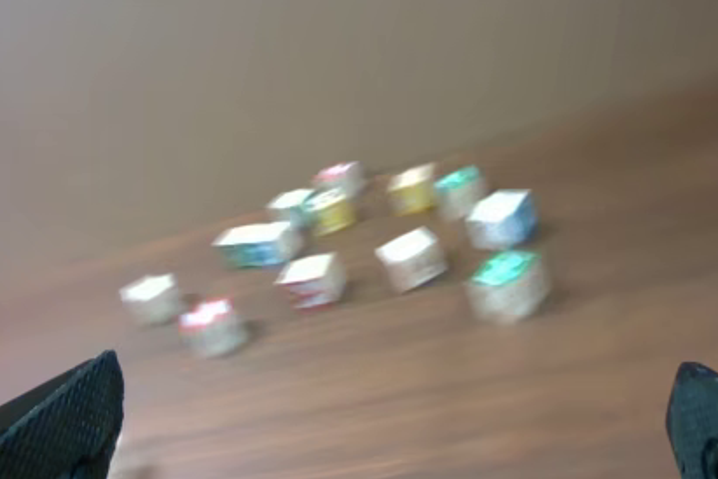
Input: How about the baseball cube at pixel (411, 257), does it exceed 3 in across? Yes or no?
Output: no
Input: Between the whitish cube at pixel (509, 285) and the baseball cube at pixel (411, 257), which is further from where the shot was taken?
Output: the baseball cube
